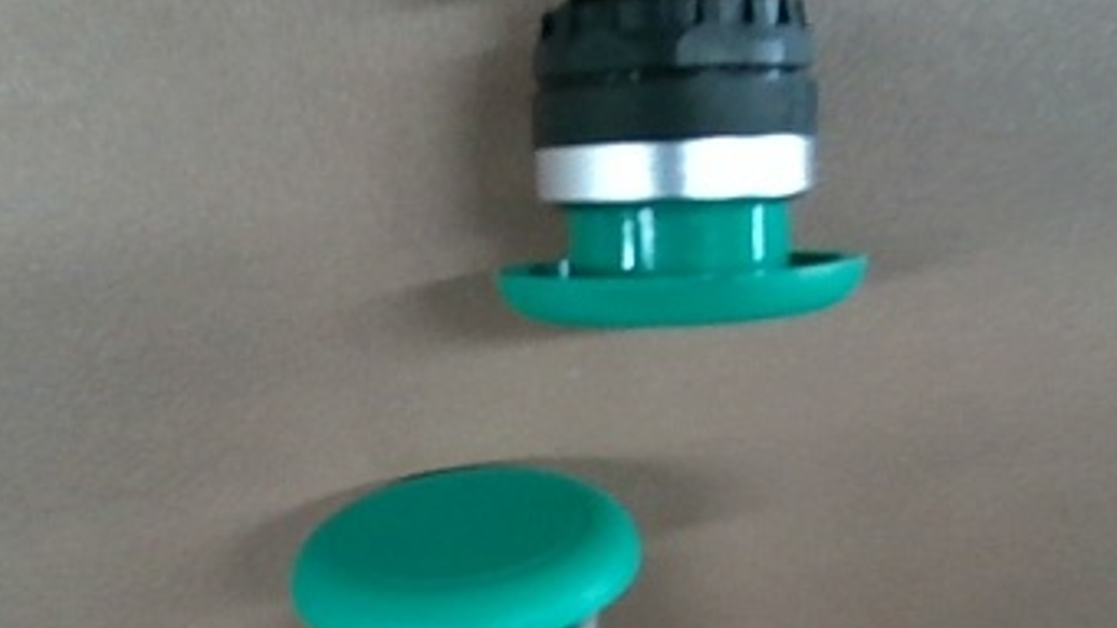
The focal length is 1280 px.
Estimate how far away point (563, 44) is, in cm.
12.5
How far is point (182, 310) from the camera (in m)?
0.15
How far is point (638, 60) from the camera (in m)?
0.12
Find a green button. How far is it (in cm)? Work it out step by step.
Position in the image: (451, 573)
Edge pixels: (294, 572), (635, 572)
Size in pixels = 635 - 294 = 341 px
Real size ~ 3.9 cm
Distance = focal length * real size / size in pixels = 1280 * 3.9 / 341 = 14.6 cm
